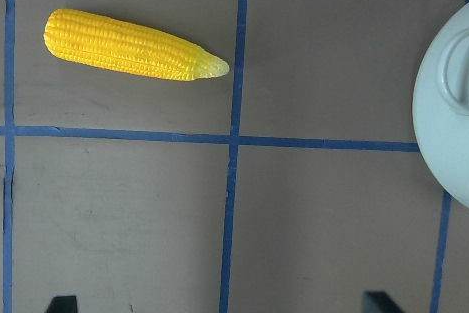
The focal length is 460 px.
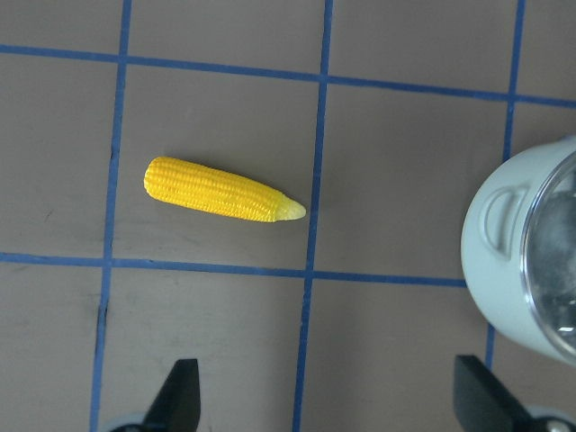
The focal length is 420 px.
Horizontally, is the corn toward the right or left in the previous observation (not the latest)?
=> left
